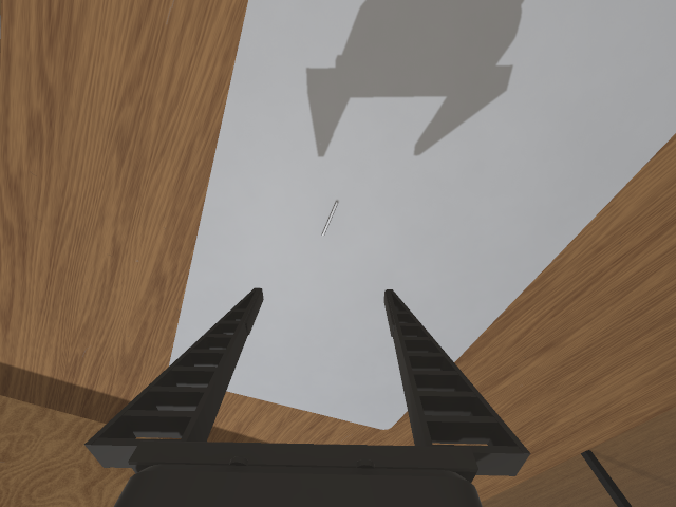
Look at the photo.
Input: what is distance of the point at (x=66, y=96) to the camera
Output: Approximately 20.5 centimeters.
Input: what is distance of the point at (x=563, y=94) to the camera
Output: Approximately 20.7 centimeters.
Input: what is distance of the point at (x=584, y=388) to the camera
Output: Approximately 38.5 centimeters.
